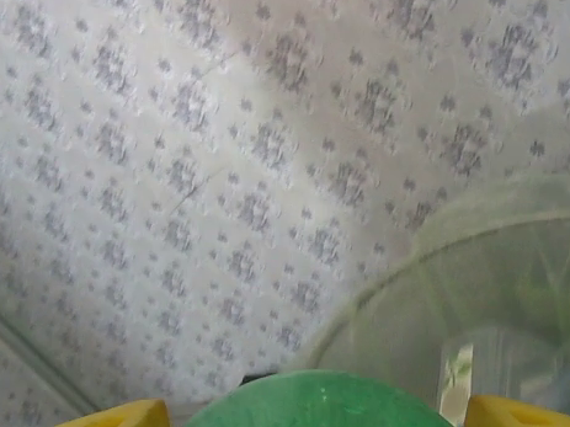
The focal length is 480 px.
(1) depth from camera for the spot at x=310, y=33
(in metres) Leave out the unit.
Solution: 0.412
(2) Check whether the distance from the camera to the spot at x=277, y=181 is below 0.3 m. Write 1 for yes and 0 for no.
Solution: 0
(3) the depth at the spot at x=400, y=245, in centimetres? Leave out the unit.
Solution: 50.2
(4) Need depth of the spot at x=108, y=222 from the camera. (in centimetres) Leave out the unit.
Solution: 62.0
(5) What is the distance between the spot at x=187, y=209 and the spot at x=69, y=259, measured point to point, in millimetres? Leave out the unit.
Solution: 235
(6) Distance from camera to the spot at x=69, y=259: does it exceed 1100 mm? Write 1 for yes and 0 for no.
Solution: 0
